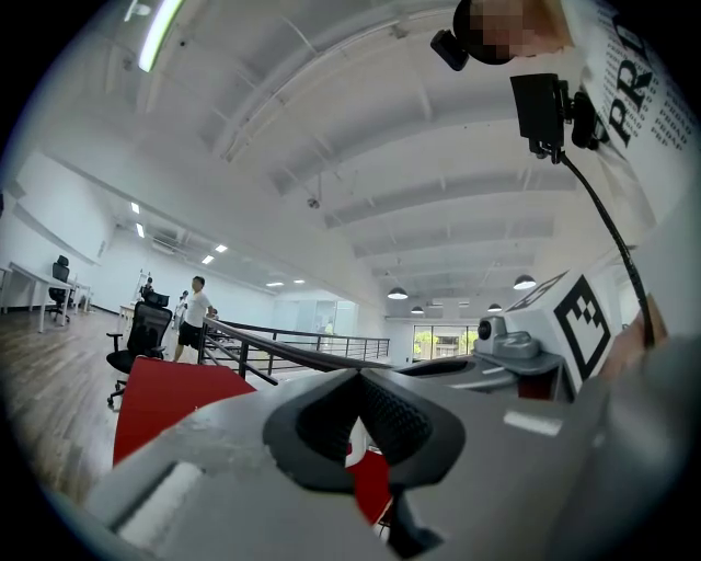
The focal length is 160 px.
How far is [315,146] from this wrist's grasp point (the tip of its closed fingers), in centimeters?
271.7

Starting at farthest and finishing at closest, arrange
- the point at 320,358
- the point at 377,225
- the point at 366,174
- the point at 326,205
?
the point at 377,225 → the point at 326,205 → the point at 366,174 → the point at 320,358

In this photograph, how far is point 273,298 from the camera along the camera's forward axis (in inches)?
231.95

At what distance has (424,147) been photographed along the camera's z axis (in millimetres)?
1797

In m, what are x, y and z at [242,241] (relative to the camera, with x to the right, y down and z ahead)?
(-1.670, -0.655, 2.186)

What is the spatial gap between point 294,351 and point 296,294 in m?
5.171

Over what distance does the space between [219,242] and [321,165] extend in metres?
1.861

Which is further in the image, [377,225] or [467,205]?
[377,225]

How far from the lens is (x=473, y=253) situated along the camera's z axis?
3872 millimetres

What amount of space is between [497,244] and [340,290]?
13.863 feet

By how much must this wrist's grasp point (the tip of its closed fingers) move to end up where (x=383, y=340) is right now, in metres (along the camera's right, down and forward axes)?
(1.064, 1.892, 5.485)

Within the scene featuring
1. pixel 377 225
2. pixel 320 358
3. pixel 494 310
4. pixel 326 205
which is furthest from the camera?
pixel 494 310

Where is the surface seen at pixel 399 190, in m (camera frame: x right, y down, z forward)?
(0.813, -1.684, 2.646)

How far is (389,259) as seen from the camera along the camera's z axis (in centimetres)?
490.8

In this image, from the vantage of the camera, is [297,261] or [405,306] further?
[405,306]

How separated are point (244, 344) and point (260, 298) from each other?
17.440 feet

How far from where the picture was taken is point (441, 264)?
4.639 metres

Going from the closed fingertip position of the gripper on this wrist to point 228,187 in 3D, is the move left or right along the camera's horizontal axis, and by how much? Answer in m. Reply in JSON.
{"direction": "left", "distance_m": 1.857}

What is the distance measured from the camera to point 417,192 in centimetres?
262.7

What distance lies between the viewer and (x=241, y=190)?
207.6cm

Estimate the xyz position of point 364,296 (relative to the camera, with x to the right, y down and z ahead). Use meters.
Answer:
(0.343, 0.366, 5.198)

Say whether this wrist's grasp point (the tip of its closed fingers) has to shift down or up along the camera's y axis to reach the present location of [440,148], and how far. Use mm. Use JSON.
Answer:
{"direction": "up", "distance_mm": 1955}

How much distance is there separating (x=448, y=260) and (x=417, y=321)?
232.0cm

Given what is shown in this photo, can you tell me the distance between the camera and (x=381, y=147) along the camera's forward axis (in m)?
1.757

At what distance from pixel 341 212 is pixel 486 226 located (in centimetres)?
326.7

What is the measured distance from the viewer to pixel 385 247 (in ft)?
14.217

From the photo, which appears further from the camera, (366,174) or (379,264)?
(379,264)
